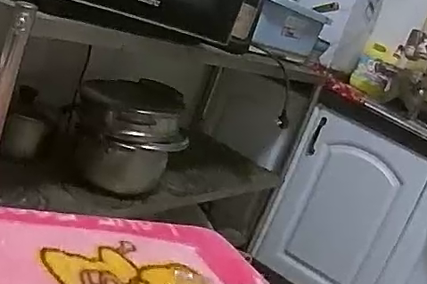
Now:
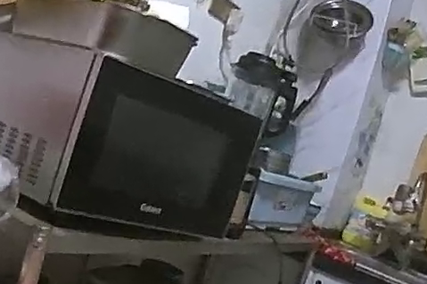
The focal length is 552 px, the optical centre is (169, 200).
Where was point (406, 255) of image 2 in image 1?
[416, 105]
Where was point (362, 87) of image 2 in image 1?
out of view
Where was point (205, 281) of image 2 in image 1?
[206, 113]
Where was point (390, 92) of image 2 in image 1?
out of view
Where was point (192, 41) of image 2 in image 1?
out of view
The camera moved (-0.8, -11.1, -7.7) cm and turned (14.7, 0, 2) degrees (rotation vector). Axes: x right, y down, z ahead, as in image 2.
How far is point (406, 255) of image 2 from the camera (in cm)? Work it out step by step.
Match in image 1: (416, 105)
Lens distortion: too large to triangulate
Depth ≈ 197.5 cm
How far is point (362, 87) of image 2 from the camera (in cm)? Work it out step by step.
Match in image 1: out of view, so can't triangulate
Depth ≈ 201.8 cm
